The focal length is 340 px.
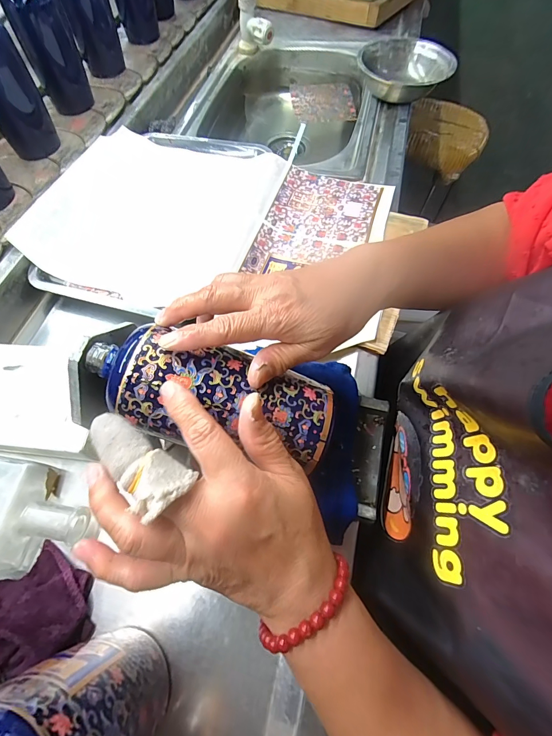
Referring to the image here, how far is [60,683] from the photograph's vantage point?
177mm

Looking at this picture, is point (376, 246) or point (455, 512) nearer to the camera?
point (455, 512)

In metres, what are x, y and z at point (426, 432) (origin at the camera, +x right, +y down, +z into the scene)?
(0.113, 0.048, 0.271)

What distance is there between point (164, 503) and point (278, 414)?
0.324ft

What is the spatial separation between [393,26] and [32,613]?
1191 mm

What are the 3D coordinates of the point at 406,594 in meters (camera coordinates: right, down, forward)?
(0.095, 0.165, 0.270)

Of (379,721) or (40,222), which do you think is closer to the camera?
(379,721)

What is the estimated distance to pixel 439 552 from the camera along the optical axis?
23.5 cm

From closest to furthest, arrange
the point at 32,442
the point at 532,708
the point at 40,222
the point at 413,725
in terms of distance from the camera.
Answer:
the point at 532,708 → the point at 413,725 → the point at 32,442 → the point at 40,222

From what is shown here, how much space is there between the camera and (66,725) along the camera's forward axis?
0.159 m

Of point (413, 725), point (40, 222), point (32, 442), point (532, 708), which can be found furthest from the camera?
point (40, 222)

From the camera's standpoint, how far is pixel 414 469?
10.89 inches

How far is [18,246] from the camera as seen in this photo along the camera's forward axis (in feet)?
1.355

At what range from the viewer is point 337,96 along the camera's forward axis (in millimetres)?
715

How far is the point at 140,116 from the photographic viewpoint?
1.892ft

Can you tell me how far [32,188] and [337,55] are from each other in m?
0.719

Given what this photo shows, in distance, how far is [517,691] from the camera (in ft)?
0.603

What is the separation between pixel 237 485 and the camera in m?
0.183

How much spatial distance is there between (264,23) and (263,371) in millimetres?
837

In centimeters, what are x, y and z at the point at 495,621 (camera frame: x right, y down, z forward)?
(11.4, 13.2, 19.7)

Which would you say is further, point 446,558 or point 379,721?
point 446,558

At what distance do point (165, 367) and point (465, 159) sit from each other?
3.597 feet

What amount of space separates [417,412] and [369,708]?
179mm
